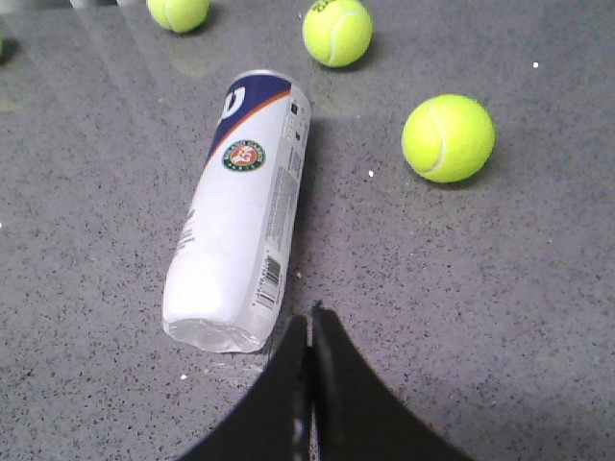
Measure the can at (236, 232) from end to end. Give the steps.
Physical size ≈ 20.7 cm
Endpoints: (210, 351), (272, 71)
Size in the image = √((272 − 210)² + (351 − 71)²) = 287 px
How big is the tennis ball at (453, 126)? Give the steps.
Physical size ≈ 6.3 cm
Endpoints: (427, 179), (468, 98)
Size in the image = √((468 − 427)² + (179 − 98)²) = 91 px
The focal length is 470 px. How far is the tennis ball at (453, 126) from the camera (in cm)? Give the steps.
Distance = focal length × physical size / size in the image = 470 × 6.3 / 91 = 32.5 cm
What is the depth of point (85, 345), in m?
0.32
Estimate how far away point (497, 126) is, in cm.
39.8
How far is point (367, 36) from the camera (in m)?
0.44
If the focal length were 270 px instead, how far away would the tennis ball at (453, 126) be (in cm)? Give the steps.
Distance = focal length × physical size / size in the image = 270 × 6.3 / 91 = 18.7 cm
